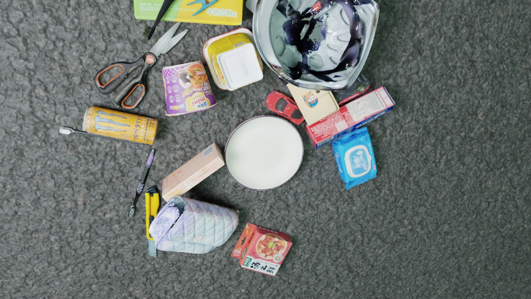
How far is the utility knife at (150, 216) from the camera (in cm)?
94.3
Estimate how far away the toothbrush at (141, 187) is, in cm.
90.1
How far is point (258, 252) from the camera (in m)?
0.99
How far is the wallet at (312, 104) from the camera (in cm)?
86.3
